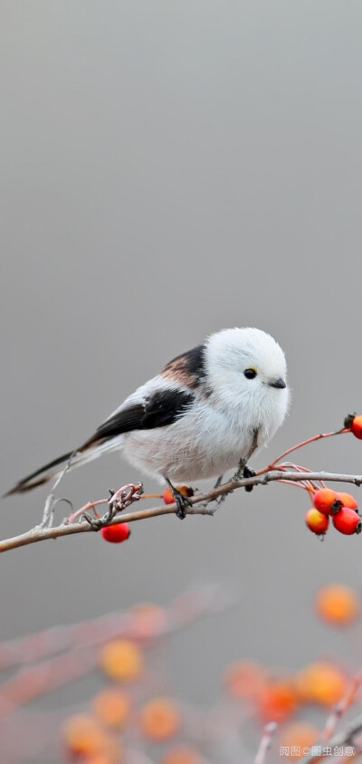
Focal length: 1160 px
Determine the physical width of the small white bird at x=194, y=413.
1.8 inches
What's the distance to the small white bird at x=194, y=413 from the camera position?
18.1 inches
